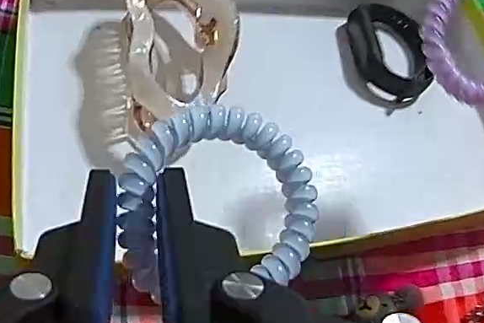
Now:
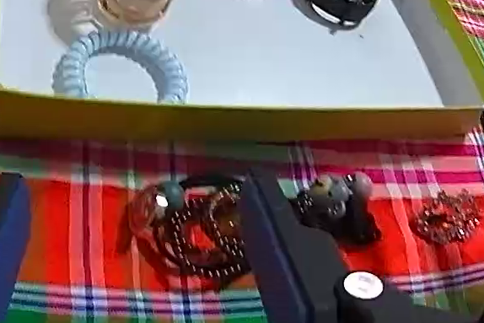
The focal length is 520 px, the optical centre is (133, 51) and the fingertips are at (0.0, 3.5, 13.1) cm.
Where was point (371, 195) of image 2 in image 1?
[421, 303]
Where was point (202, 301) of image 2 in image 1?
out of view
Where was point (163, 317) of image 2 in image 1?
out of view
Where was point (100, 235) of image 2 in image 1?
out of view
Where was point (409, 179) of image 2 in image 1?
[464, 274]
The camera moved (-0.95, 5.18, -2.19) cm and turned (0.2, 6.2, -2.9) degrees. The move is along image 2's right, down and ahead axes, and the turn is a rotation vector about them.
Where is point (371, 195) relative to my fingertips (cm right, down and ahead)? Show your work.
In image 1: (421, 303)
Lens distortion: too large to triangulate
Estimated depth ≈ 21.1 cm
Right of the camera ≈ 10.8 cm
Down from the camera ≈ 6.5 cm
Offset = (right, down, depth) − fingertips = (10.8, 6.5, 21.1) − (0.0, 3.5, 13.1) = (10.8, 3.0, 8.0) cm
If I closed now, would that point be between the fingertips? no
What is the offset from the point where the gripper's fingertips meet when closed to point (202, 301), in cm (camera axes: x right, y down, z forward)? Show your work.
In image 1: out of view, so can't triangulate
Estimated depth ≈ 17.6 cm
Right of the camera ≈ 2.6 cm
Down from the camera ≈ 9.3 cm
Offset = (right, down, depth) − fingertips = (2.6, 9.3, 17.6) − (0.0, 3.5, 13.1) = (2.6, 5.8, 4.5) cm
If I closed now, would that point be between the fingertips? no
